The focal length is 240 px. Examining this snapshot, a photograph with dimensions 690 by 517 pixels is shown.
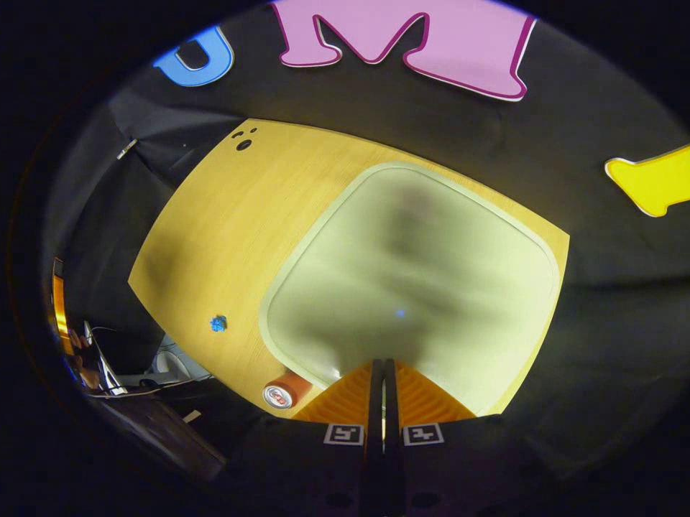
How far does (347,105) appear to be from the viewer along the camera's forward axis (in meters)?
0.371

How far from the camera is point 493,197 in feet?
1.433

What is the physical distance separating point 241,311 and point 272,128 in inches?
24.35

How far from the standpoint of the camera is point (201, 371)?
0.422 m

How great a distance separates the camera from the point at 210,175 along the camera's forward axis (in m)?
0.589

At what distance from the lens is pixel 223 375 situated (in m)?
0.416

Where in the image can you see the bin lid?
(416,280)

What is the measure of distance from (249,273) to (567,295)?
854mm

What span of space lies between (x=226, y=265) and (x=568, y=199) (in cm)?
72.3

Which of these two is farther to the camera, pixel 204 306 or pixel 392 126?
pixel 204 306

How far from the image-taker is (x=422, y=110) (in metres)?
0.290

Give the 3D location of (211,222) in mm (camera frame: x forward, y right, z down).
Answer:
(529, -351, -105)

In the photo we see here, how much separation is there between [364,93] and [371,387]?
0.450 m

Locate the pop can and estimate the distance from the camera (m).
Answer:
(284, 390), 0.279 m

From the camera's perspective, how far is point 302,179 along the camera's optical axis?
0.525 m

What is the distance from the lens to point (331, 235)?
19.3 centimetres

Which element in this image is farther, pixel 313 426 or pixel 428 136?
pixel 428 136

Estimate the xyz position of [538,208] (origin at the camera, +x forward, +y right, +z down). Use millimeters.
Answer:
(373, 421, -134)

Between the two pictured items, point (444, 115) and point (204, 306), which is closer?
point (444, 115)

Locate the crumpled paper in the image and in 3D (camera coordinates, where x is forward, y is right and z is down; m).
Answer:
(218,322), at (0.438, -0.284, 0.153)
